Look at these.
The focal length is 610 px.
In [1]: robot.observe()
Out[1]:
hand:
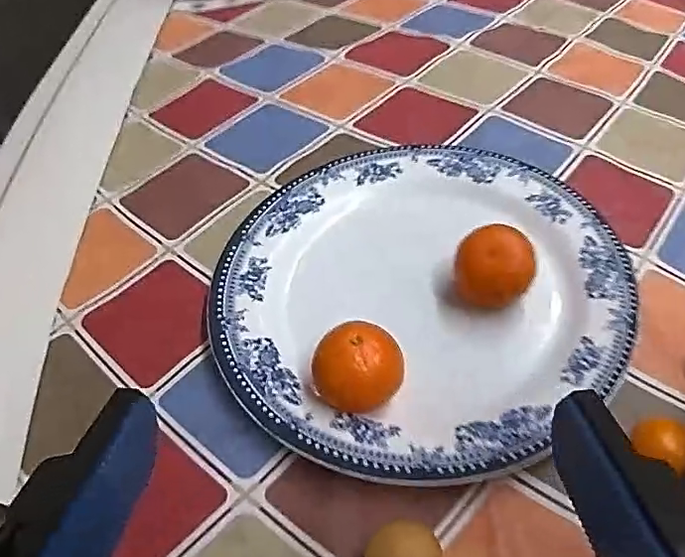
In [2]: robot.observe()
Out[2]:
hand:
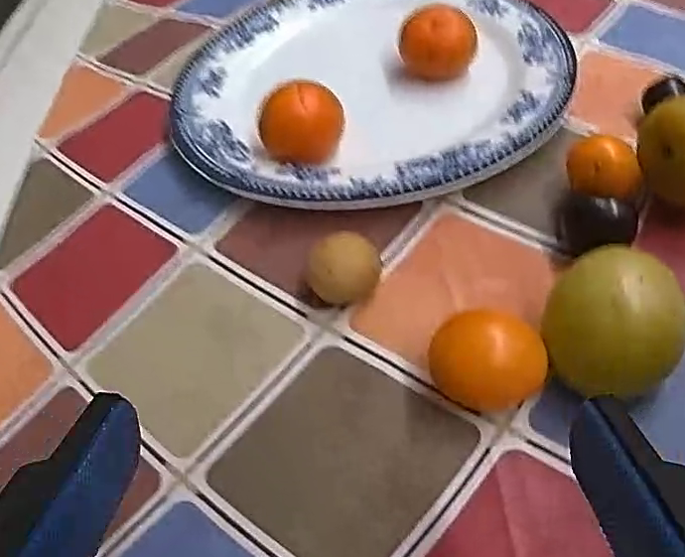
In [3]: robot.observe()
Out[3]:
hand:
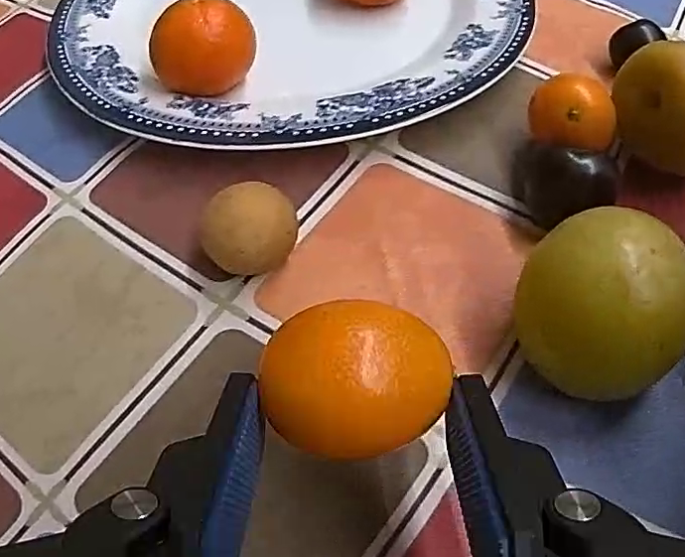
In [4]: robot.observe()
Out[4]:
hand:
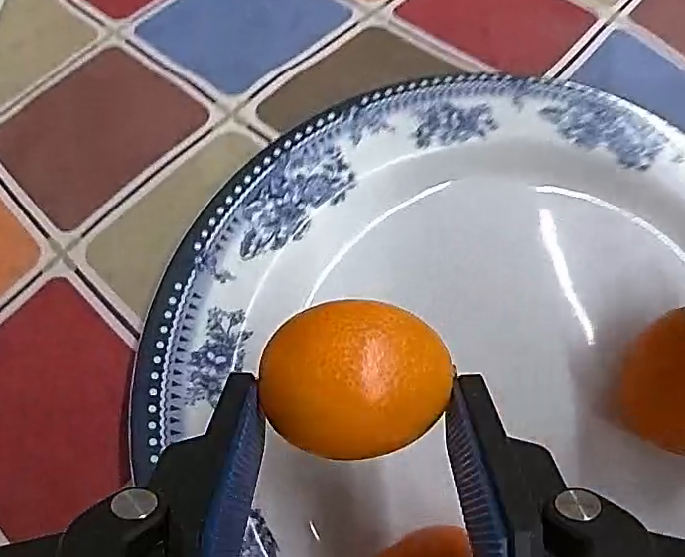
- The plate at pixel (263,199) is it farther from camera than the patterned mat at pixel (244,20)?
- no
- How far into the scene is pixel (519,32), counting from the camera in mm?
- The camera is 228 millimetres from pixel (519,32).
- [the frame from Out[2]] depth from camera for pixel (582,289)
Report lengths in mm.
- Depth: 170 millimetres.
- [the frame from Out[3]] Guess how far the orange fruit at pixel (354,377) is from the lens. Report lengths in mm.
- About 103 millimetres from the camera.
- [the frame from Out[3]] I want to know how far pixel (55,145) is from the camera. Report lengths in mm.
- Around 212 millimetres.
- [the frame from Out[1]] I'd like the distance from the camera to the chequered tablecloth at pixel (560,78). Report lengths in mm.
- About 445 millimetres from the camera.
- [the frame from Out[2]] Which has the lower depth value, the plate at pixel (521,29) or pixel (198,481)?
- That's pixel (198,481).
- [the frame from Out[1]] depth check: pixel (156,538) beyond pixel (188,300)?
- no
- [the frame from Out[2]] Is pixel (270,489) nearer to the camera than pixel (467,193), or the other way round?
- Pixel (270,489) is in front.
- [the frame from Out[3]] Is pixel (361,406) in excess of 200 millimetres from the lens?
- no
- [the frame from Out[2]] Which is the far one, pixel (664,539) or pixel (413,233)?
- Pixel (413,233) is further away.
